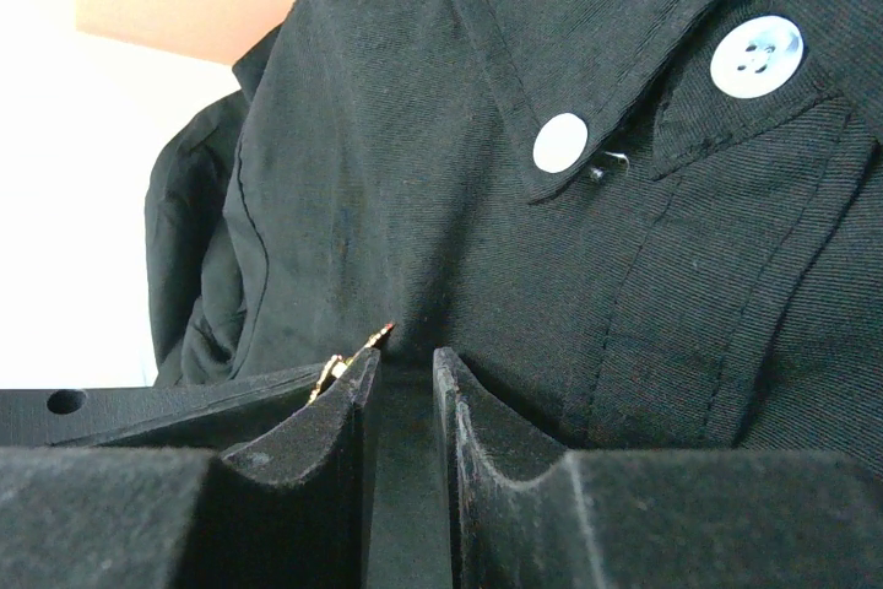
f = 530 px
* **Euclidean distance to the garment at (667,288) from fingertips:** 7.7 centimetres
